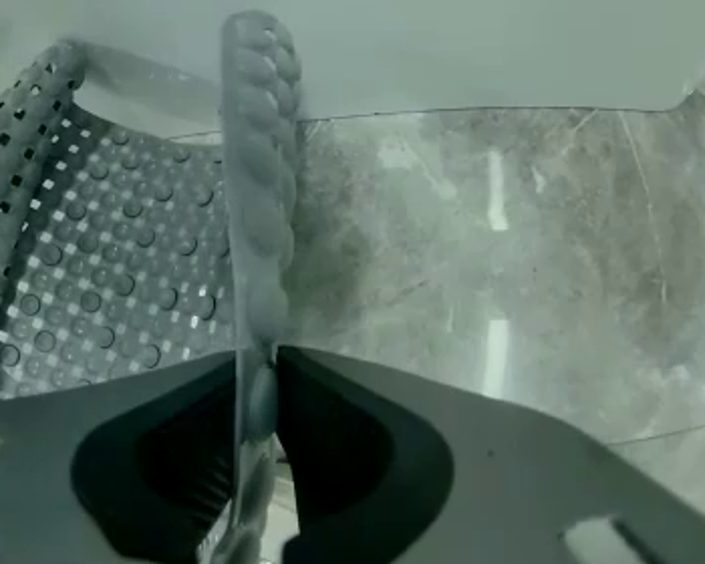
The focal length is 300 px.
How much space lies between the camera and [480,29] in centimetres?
19.1

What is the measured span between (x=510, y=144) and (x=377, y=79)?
15.2 centimetres

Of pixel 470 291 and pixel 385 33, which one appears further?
pixel 470 291

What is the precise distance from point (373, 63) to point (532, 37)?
0.463 feet

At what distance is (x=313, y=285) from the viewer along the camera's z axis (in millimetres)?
322

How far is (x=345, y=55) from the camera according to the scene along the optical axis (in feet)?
0.736

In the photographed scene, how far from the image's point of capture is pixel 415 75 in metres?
0.249

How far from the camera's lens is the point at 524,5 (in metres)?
0.162

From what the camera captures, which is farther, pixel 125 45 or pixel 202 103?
pixel 202 103

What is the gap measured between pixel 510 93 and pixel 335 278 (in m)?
0.261

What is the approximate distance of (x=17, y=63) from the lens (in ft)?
0.528

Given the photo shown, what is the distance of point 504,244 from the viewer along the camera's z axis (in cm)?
28.9

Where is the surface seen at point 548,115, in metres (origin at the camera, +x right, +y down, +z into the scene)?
(0.220, -0.160, 0.280)

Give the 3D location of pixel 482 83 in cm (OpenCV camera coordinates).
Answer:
(13.7, -18.1, 25.5)

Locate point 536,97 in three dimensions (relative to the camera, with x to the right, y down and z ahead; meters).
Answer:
(0.201, -0.173, 0.267)

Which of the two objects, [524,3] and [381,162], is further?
[381,162]

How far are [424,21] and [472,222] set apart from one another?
0.185 m

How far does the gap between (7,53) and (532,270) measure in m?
0.636

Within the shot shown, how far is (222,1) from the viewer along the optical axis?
0.155 m

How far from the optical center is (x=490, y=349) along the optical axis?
290 mm

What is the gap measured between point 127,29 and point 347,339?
0.376m
